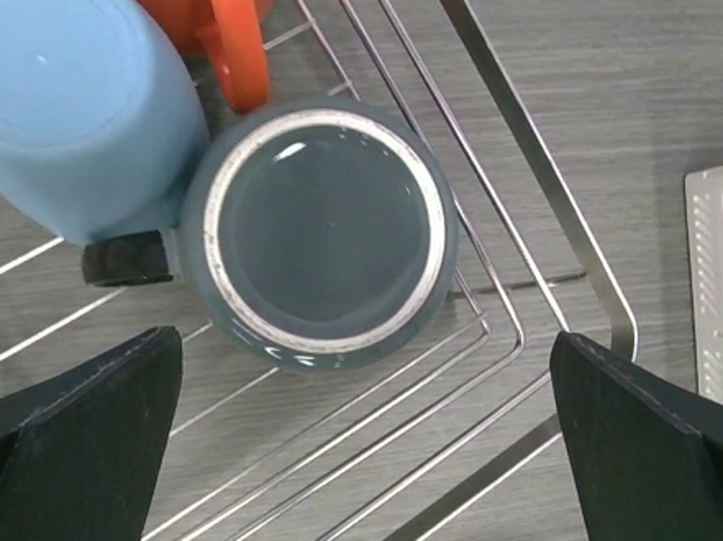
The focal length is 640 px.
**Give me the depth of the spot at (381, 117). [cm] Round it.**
19

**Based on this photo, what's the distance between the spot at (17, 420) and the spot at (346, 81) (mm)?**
242

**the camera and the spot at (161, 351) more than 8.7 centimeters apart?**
Yes.

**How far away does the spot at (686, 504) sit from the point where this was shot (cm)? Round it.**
8

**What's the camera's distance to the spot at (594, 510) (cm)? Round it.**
12

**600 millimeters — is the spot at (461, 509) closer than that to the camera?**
Yes.

